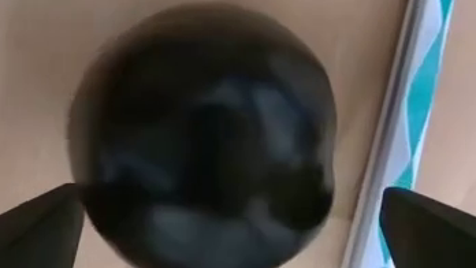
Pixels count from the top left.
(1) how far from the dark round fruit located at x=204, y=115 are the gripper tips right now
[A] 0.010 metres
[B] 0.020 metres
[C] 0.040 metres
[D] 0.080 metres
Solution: C
